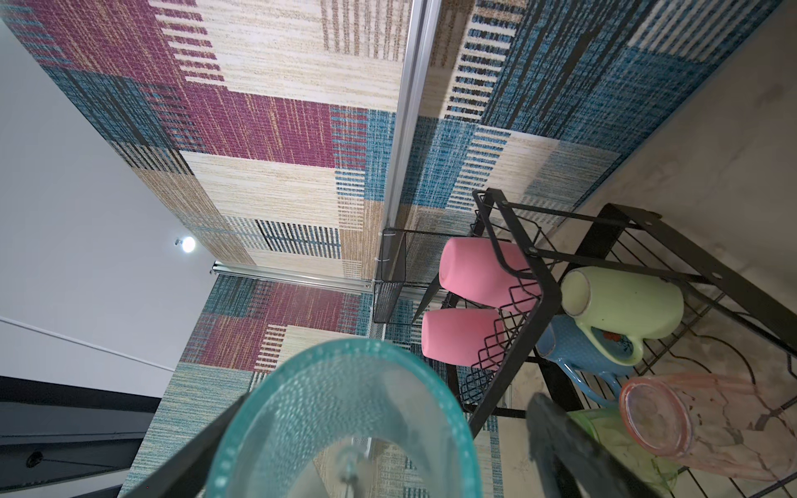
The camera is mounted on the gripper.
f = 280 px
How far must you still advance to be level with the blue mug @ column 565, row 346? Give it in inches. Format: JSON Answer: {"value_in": 8.9}
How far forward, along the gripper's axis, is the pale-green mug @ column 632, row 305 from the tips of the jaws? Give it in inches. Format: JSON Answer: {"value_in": 8.1}
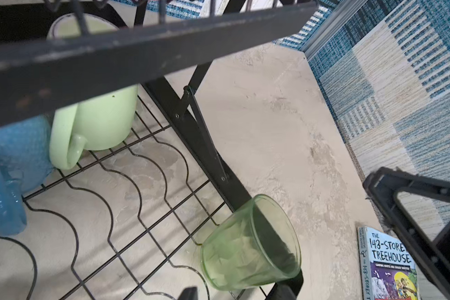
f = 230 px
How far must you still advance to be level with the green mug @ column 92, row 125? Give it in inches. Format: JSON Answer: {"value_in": 5.7}
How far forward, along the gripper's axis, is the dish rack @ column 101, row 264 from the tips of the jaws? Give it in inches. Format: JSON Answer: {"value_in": 3.9}
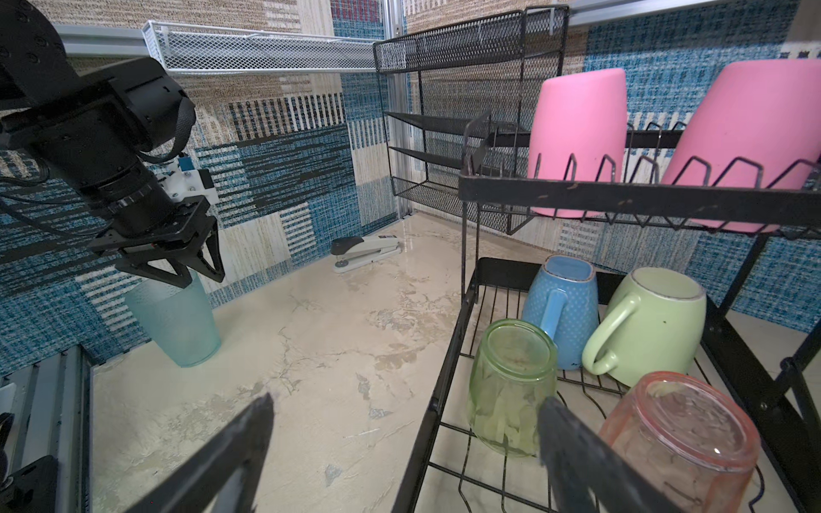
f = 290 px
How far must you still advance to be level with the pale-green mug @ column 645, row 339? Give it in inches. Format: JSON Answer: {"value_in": 6.3}
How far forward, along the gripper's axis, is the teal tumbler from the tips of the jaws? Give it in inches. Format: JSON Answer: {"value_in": 9.2}
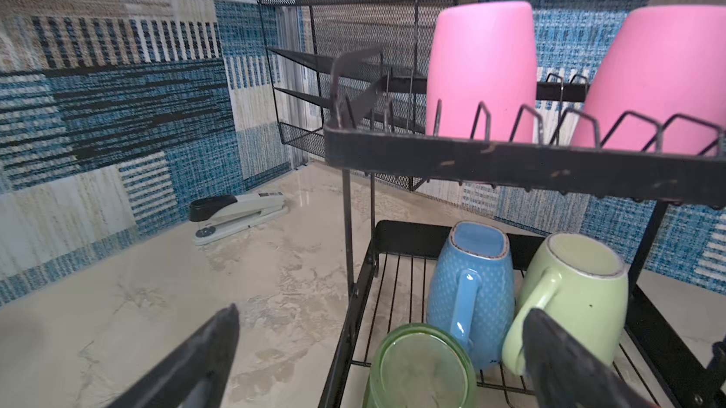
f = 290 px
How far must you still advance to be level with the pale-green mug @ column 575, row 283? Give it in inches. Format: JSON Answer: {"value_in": 4.2}
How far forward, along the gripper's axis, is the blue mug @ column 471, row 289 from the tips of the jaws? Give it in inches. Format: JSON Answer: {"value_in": 4.2}
